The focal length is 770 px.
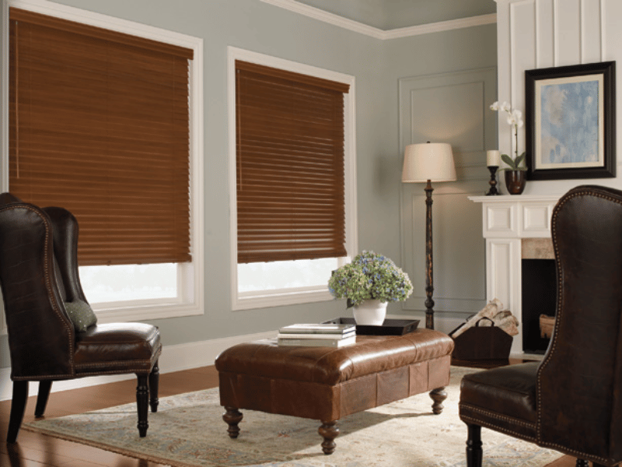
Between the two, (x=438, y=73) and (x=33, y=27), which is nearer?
(x=33, y=27)

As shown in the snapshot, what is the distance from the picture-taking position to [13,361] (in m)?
3.24

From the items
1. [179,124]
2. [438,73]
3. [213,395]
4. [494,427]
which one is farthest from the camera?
[438,73]

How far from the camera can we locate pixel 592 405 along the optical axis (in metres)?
2.10

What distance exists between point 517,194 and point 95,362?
352cm

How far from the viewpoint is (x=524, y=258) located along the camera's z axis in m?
5.70

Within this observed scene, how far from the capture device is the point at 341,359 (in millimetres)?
3000

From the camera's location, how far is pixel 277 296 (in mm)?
5930

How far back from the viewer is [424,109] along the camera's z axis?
686cm

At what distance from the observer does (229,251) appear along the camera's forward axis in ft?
18.1

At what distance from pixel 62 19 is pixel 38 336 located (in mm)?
2110

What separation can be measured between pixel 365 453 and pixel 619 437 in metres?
1.18

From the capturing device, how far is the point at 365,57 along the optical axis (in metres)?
6.83

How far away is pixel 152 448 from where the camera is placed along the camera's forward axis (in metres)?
3.12

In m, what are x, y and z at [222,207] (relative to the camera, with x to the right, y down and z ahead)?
(-0.63, -0.19, 5.47)

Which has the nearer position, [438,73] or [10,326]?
[10,326]

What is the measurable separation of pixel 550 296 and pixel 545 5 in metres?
2.15

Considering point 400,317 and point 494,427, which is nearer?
point 494,427

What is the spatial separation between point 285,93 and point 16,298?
3313mm

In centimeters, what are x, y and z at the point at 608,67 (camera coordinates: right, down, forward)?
(208, -116, 537)

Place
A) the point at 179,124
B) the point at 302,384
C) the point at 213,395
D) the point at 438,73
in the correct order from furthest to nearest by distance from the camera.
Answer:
the point at 438,73 > the point at 179,124 > the point at 213,395 > the point at 302,384

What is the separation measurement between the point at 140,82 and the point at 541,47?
2.91m

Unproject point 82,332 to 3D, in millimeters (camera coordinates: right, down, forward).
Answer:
(-1003, 434, 3357)
